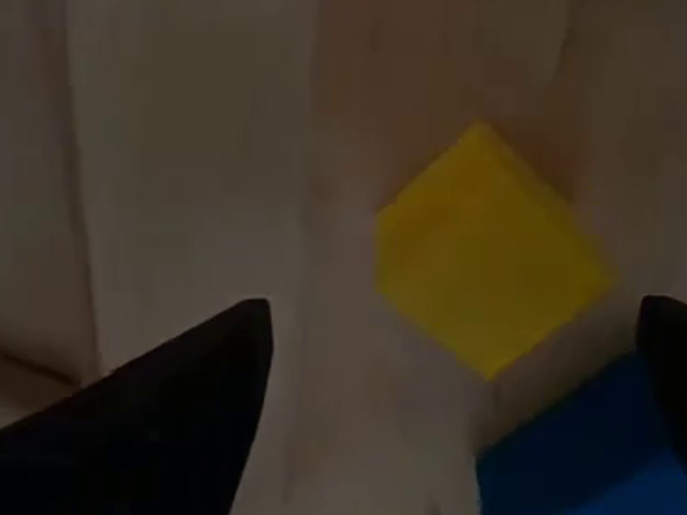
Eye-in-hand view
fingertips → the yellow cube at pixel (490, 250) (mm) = 16
